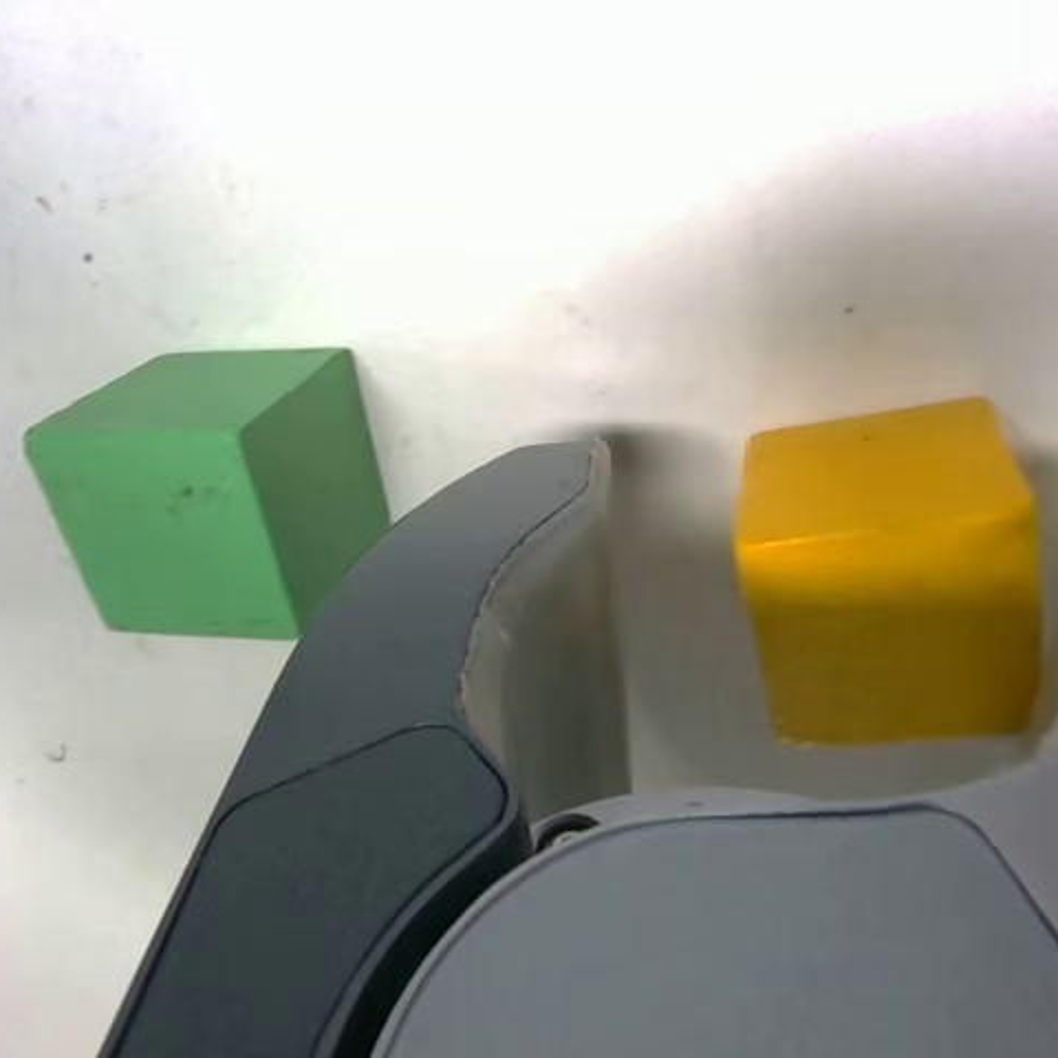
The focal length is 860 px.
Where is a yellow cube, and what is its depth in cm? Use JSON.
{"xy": [893, 583], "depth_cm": 11.9}
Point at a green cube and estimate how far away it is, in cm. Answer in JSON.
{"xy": [190, 508], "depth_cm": 13.7}
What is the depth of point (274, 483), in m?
0.138
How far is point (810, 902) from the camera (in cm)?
5.5
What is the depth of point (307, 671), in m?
0.084
